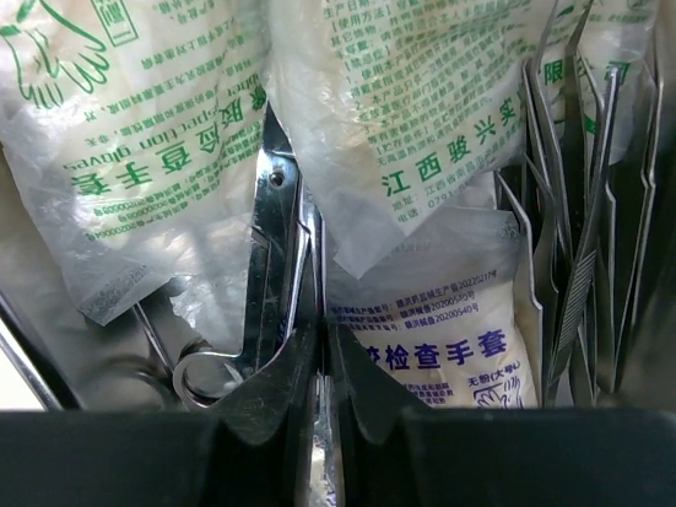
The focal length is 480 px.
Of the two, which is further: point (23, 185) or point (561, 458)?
point (23, 185)

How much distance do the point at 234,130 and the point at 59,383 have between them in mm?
69

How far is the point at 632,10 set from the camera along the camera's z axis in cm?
10.7

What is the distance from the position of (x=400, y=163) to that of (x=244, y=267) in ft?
0.185

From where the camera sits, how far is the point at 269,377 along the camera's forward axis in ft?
0.315

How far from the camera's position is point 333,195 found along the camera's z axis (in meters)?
0.101

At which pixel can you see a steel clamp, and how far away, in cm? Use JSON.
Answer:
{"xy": [277, 244], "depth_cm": 13.0}

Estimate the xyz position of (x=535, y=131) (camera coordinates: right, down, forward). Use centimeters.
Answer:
(4.6, -2.8, 11.3)

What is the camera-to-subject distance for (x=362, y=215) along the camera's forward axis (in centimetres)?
10.3

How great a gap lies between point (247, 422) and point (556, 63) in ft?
0.327

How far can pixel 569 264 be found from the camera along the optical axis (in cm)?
13.2

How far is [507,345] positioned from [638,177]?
5.5 centimetres

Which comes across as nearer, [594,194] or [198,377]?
[594,194]

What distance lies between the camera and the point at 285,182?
0.120 meters

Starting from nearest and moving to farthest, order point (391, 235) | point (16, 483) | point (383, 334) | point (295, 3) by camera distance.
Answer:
point (16, 483) < point (295, 3) < point (391, 235) < point (383, 334)

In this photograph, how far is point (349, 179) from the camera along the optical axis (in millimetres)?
98

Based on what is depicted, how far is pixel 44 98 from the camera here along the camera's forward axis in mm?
86

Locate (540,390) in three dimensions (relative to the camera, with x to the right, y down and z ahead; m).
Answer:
(0.063, 0.043, 0.150)
